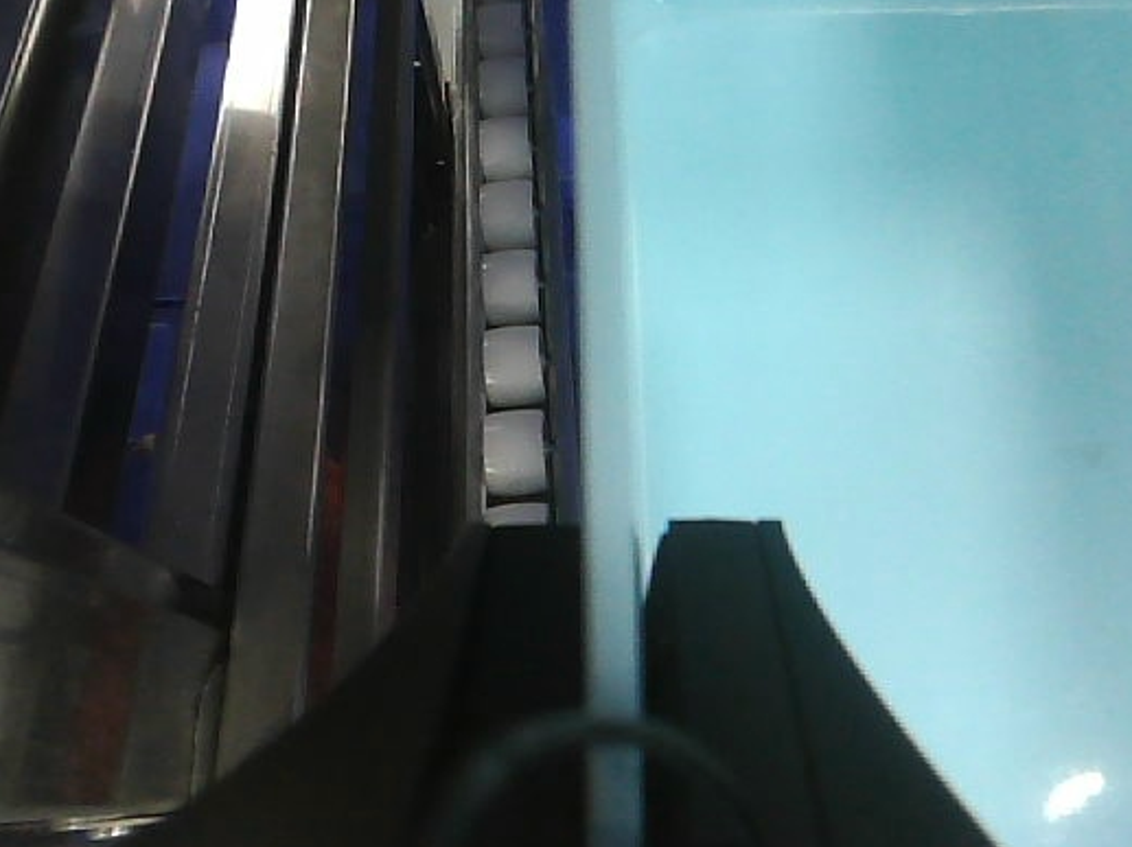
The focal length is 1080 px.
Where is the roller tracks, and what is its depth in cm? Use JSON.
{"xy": [515, 274], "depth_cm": 42.3}
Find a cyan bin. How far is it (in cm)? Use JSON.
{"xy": [955, 375], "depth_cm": 20.6}
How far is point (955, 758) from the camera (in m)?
0.200
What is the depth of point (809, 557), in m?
0.212
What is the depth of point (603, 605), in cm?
9.0
